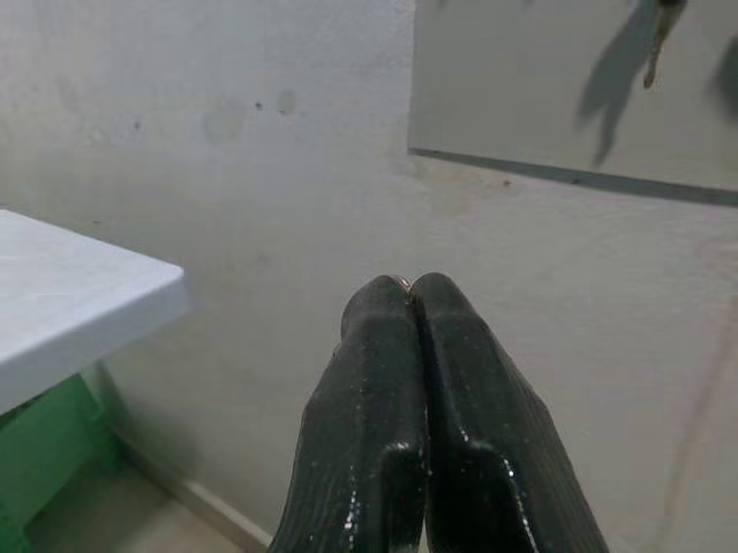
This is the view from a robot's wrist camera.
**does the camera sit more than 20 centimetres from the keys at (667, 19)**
Yes

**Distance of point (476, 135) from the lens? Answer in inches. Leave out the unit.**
14.7

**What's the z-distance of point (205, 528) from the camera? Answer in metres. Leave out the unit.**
0.963

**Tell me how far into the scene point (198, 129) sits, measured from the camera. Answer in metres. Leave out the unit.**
0.561

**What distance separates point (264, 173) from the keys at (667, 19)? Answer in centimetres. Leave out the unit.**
38.8

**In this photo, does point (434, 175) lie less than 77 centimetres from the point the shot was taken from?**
Yes

